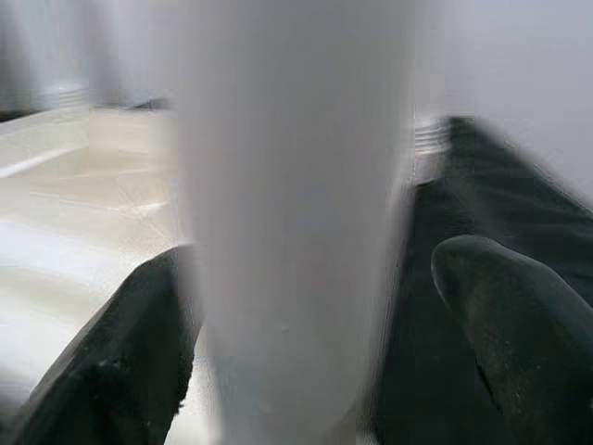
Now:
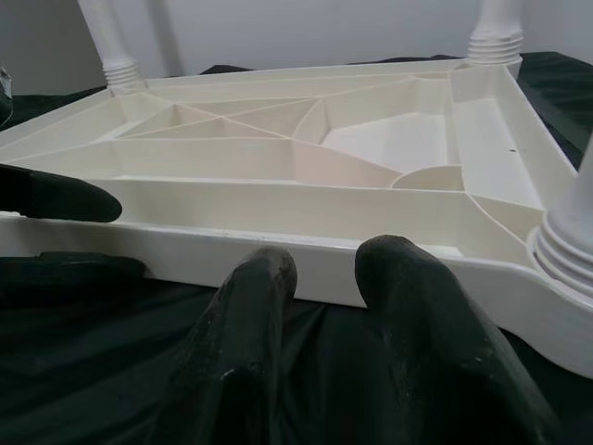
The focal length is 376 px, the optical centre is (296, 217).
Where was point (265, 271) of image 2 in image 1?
on the gripper
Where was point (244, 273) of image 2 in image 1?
on the gripper
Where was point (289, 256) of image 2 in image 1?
on the gripper
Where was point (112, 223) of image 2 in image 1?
out of view
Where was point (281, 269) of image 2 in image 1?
on the gripper
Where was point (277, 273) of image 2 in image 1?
on the gripper
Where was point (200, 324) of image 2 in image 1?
on the gripper
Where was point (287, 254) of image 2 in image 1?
on the gripper
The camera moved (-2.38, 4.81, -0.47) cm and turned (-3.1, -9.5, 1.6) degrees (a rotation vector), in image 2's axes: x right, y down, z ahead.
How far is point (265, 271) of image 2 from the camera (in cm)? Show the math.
Same point in image 1: it moves with the camera, so can't triangulate
Depth by eye ≈ 7.7 cm
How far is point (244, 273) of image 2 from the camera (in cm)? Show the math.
Same point in image 1: it moves with the camera, so can't triangulate
Depth by eye ≈ 7.7 cm
